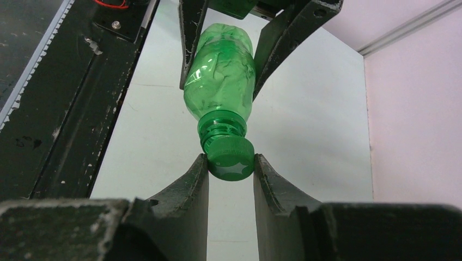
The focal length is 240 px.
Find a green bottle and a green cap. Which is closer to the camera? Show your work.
Green bottle: at (220, 80), depth ≈ 16.6 cm
Green cap: at (231, 151), depth ≈ 12.8 cm
Compare the depths: 12.8 < 16.6
Closer to the camera: green cap
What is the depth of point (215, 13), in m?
0.54
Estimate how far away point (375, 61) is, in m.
0.84
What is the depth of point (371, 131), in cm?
77.0
